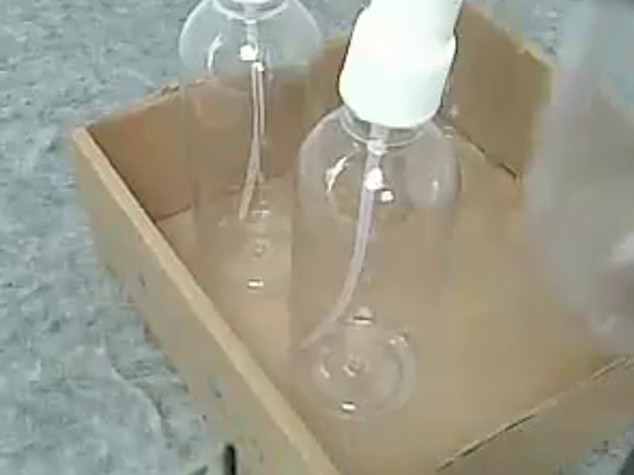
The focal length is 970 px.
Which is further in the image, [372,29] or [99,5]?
[99,5]

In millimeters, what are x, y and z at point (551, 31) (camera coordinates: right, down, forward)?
(103, -90, 433)

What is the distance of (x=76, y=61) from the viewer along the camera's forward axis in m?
0.402

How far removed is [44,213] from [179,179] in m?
0.051

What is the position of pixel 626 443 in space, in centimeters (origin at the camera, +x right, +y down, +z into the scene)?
(9.2, 6.1, 28.4)

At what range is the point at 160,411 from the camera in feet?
0.920

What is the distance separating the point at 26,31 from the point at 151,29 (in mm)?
51

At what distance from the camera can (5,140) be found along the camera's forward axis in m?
0.365

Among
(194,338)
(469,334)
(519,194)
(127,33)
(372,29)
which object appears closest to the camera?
(372,29)

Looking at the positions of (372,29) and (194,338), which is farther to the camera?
(194,338)

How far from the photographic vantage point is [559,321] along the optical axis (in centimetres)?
31.7

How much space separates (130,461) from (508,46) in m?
0.188

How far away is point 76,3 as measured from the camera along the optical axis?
1.418 ft

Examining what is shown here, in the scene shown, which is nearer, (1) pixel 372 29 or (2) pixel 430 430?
(1) pixel 372 29

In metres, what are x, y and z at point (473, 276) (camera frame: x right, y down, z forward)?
(0.053, 0.013, 0.325)

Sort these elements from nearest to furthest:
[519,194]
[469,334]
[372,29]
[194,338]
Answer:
[372,29]
[194,338]
[469,334]
[519,194]

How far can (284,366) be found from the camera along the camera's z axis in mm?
296

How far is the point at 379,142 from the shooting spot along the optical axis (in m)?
0.223

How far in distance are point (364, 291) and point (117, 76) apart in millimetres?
184

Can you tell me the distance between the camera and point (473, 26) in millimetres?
337

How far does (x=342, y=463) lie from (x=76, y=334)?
0.092m

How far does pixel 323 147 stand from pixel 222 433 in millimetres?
90

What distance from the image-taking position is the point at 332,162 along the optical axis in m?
0.231
